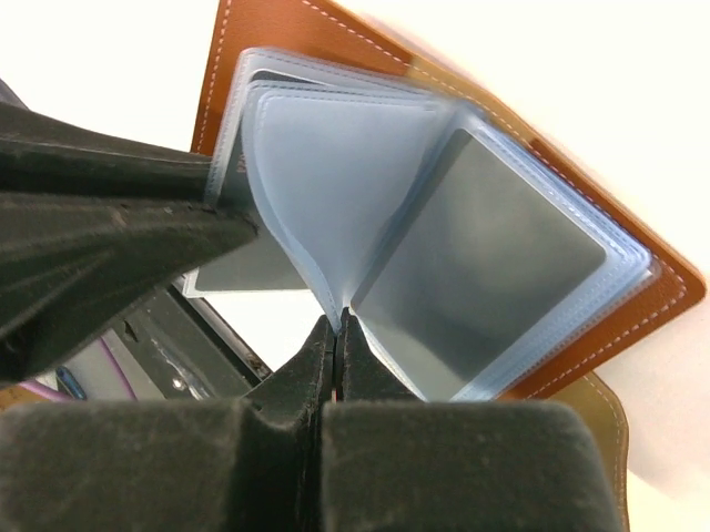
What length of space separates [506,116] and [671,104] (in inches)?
1.52

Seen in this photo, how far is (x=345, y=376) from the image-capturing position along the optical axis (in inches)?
3.61

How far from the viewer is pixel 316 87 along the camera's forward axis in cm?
9.9

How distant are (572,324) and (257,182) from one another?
93 mm

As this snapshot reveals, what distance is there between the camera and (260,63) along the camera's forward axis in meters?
0.097

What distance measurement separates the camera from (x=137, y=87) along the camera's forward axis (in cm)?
25.5

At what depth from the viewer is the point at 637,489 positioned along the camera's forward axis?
134mm

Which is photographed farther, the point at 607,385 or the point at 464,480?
the point at 607,385

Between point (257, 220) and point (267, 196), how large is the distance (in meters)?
0.024

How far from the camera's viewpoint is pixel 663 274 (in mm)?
109

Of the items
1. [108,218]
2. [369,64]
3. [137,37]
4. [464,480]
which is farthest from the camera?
[137,37]

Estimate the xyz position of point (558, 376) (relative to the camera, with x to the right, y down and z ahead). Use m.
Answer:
(0.062, 0.033, 0.134)

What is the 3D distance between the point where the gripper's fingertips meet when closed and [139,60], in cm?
20.6

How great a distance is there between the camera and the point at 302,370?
95mm

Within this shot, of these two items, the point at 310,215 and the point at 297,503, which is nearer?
the point at 297,503

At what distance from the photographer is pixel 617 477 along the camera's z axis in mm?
131

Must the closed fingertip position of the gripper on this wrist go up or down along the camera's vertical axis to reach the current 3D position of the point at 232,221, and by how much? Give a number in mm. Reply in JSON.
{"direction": "up", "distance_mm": 32}

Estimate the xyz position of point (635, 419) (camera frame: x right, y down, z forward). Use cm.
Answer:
(8.2, 4.5, 12.8)

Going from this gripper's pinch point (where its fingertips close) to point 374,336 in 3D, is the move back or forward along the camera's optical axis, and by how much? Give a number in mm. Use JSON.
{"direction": "forward", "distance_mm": 21}

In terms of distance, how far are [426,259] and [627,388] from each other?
0.070m

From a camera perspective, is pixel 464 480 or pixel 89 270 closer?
pixel 464 480

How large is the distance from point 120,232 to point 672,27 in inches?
5.26

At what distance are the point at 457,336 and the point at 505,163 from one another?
59 millimetres

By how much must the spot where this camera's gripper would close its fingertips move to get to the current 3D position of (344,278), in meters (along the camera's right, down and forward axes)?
(0.001, -0.016, 0.003)

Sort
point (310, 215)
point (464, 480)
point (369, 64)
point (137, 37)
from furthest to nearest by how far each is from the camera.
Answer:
point (137, 37) > point (369, 64) > point (310, 215) > point (464, 480)

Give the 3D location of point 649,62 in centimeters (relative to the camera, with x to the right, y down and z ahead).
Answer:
(6.8, -4.8, 10.0)

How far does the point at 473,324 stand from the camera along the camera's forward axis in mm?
141
